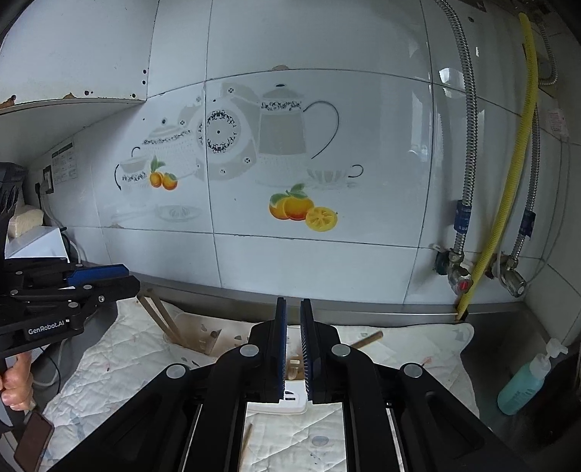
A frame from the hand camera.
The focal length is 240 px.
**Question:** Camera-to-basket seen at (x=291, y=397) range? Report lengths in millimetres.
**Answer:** 267

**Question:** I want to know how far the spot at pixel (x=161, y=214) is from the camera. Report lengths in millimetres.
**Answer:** 386

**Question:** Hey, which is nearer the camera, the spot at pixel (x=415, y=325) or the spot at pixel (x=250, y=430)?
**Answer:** spot at pixel (x=250, y=430)

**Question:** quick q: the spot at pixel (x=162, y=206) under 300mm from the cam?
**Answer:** No.

